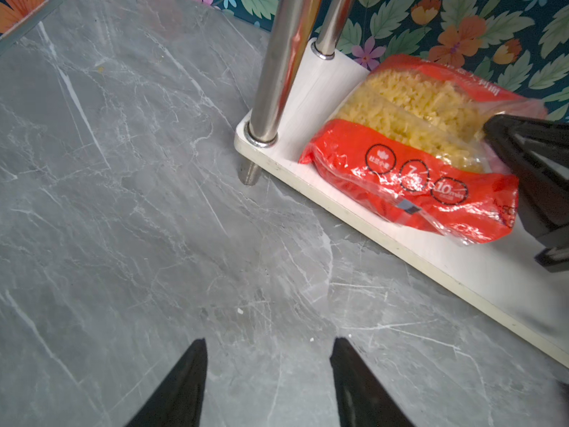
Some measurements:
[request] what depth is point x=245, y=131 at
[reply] 204 millimetres
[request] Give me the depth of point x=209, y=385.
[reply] 67 millimetres
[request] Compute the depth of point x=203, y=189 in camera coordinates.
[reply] 242 millimetres
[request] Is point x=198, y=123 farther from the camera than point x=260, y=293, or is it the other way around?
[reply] point x=198, y=123
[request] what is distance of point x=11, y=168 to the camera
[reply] 193 millimetres
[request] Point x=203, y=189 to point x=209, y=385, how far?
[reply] 198 millimetres
